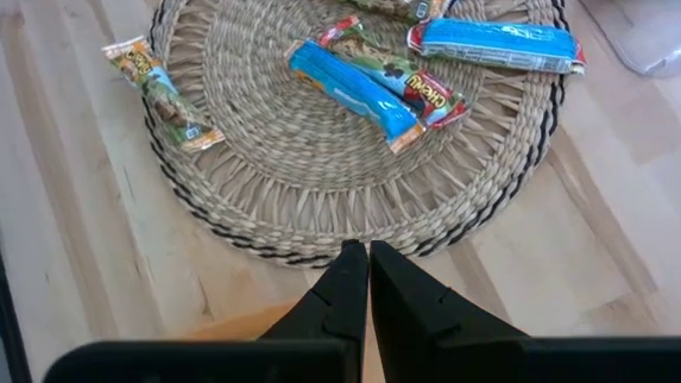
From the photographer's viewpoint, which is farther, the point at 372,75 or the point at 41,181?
the point at 41,181

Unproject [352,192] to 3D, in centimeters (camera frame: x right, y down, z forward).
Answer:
(1.0, 0.0, 31.6)

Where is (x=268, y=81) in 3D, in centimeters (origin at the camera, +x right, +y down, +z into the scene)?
(-6.4, -9.7, 34.3)

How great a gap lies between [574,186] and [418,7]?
18.2 centimetres

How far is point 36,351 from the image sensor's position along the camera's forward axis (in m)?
0.347

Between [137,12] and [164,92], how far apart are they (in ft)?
0.405

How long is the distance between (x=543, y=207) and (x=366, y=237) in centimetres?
13.5

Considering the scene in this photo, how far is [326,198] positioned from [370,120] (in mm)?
72

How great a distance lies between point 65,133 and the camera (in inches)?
14.96

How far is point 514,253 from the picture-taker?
0.944 ft

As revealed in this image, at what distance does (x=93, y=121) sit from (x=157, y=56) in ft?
0.300

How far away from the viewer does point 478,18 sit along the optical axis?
318 mm

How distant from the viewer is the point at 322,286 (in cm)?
7.6

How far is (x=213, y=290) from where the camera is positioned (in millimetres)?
326

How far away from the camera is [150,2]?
1.264ft

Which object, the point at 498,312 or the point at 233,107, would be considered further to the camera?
the point at 233,107

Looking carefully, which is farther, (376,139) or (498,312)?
(376,139)

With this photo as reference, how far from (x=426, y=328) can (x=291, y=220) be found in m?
0.263

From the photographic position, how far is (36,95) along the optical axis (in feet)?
1.293

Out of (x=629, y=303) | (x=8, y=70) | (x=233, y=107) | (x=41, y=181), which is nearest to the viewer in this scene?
(x=629, y=303)

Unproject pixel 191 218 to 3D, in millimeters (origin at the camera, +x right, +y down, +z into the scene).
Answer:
(-131, 24, 340)

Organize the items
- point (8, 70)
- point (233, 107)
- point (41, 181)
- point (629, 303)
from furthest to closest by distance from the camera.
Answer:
point (8, 70), point (41, 181), point (233, 107), point (629, 303)

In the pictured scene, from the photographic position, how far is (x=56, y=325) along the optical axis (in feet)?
1.140
